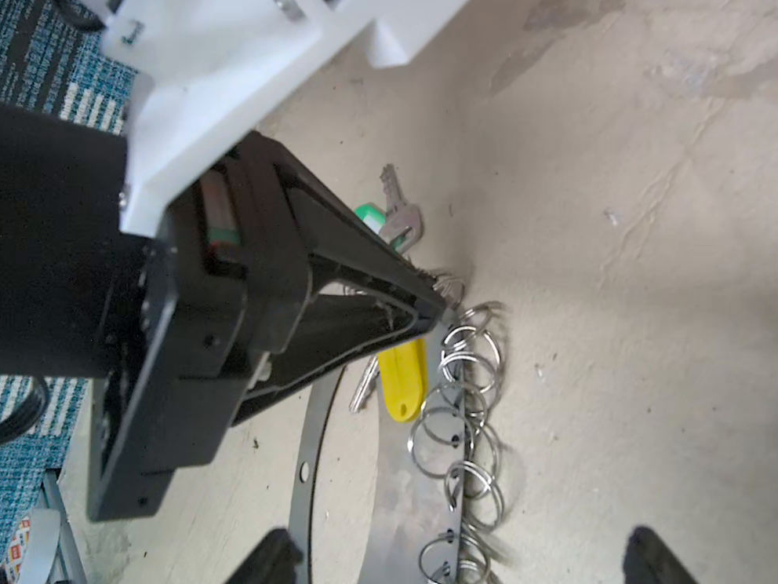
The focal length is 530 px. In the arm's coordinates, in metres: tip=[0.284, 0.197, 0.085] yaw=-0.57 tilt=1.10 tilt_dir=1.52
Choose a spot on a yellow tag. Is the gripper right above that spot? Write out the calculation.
Yellow tag: pixel (397, 377)
Spot straight below the gripper: (642, 536)
Error right in the image ≈ -0.096 m
Error up in the image ≈ 0.053 m
Image right, in the arm's axes = (cos(yaw), sin(yaw)) = (cos(-0.57), sin(-0.57)) = (0.842, -0.540)
Image up, in the arm's axes = (-sin(yaw), cos(yaw)) = (0.540, 0.842)
Move = error right × image right + error up × image up = -0.096 × (0.842, -0.540) + 0.053 × (0.540, 0.842) = (-0.052, 0.096) m
Target = tip + move = (0.284, 0.197) + (-0.052, 0.096) = (0.232, 0.293) m
Length of the move = √((-0.052)² + 0.096²) = 0.109 m
Lined up (within 0.02 m)? 0.109 ≥ 0.02, so no
